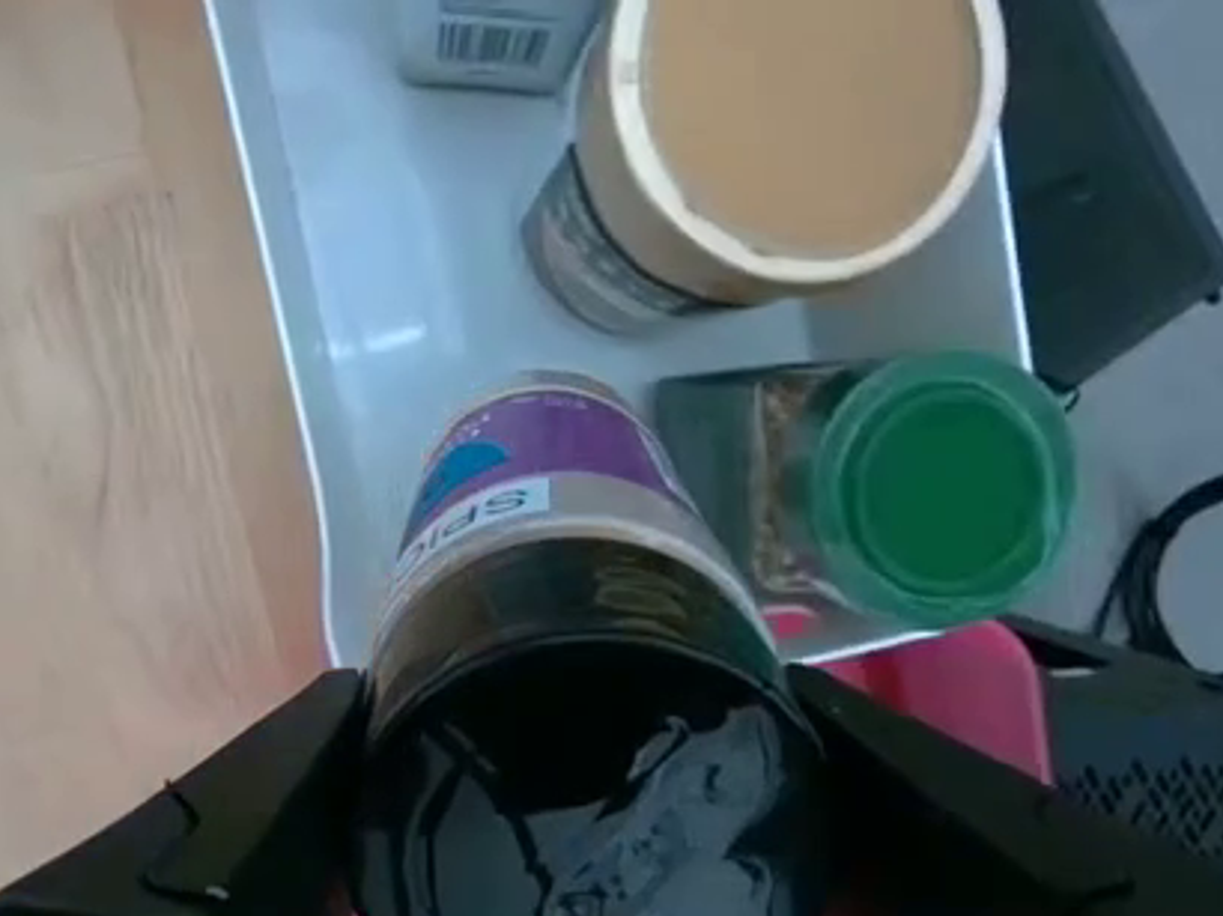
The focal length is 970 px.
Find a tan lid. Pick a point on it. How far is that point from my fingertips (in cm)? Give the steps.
Where the fingertips would meet: at (565, 710), depth ≈ 10.9 cm
Tan lid: at (788, 117), depth ≈ 13.9 cm
Ahead = object depth - fingertip depth = 13.9 - 10.9 = 3.0 cm
Right of the fingertips ≈ 3.5 cm
Down from the fingertips ≈ -8.0 cm
Total distance = √(ahead² + right² + down²) = √(3.0² + 3.5² + (-8.0)²) = 9.2 cm
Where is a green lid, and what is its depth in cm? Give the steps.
Position in the image: (941, 452)
Edges: (942, 353), (942, 625)
Size in the image = 625 - 353 = 272 px
Actual size ≈ 4.3 cm
Distance from the camera = focal length × actual size / size in the image = 970 × 4.3 / 272 = 15.3 cm
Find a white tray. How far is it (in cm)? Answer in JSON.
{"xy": [392, 168], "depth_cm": 24.2}
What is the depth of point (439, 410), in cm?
25.0
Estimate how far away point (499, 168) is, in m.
0.244
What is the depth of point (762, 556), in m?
0.180
